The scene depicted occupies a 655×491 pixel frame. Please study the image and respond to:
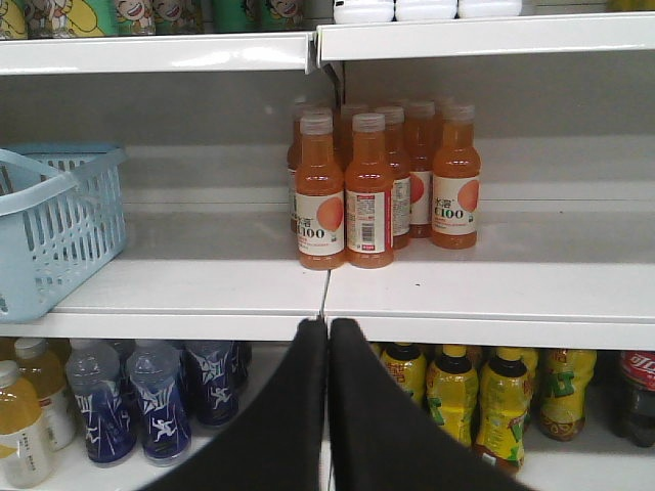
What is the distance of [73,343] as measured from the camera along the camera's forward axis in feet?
2.287

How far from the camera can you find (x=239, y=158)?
0.875 metres

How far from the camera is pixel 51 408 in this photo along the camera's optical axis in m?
0.744

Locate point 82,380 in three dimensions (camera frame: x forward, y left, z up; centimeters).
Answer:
(70.9, 33.5, -20.7)

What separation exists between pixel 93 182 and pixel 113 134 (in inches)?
10.19

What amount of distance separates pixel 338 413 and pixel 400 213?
622 millimetres

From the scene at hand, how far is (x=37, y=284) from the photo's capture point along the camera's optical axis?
57.6cm

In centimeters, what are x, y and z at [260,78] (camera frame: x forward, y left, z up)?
(82.4, 10.4, 24.8)

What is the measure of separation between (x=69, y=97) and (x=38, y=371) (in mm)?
449

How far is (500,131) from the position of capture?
821 mm

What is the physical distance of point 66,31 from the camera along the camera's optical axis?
51.3cm

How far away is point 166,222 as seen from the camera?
0.863 meters

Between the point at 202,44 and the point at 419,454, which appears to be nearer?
the point at 419,454

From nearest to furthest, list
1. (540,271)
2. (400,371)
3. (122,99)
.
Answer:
(540,271), (400,371), (122,99)

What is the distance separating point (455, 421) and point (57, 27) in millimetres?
663

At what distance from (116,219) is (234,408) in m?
0.361

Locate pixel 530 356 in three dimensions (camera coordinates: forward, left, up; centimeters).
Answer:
(67.5, -27.4, -16.7)

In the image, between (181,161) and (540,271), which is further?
(181,161)

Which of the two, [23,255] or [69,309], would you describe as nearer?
[23,255]

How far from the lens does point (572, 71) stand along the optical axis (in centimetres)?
77.6

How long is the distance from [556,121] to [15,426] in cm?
90.3

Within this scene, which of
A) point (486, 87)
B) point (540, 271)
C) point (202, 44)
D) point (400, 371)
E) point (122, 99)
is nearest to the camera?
point (202, 44)

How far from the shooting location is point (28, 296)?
1.830ft
